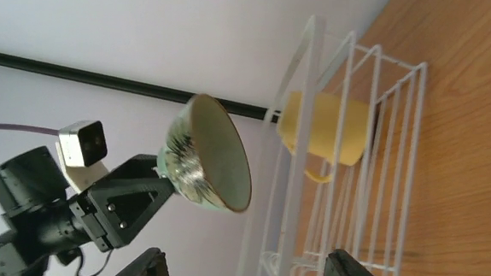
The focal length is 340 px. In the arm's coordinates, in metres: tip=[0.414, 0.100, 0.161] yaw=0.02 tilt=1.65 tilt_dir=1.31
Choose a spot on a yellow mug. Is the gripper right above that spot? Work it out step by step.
Yellow mug: at (328, 102)
Spot straight below the gripper: right of the picture
Gap right in the picture ≈ 0.050 m, ignoring height (the point only appears left of the landing spot because of the viewpoint)
Gap up in the picture ≈ 0.331 m
Picture right, in the arm's axes = (cos(yaw), sin(yaw)) = (cos(0.02), sin(0.02)) = (1.000, 0.020)
Picture up, in the arm's axes = (-sin(yaw), cos(yaw)) = (-0.020, 1.000)
Move = gap right · picture right + gap up · picture up = 0.050 · (1.000, 0.020) + 0.331 · (-0.020, 1.000) = (0.043, 0.332) m
New position = tip + move = (0.414, 0.100) + (0.043, 0.332) = (0.457, 0.432) m
Distance to move = √(0.043² + 0.332²) = 0.335 m
Lined up (within 0.02 m)? 0.335 ≥ 0.02, so no
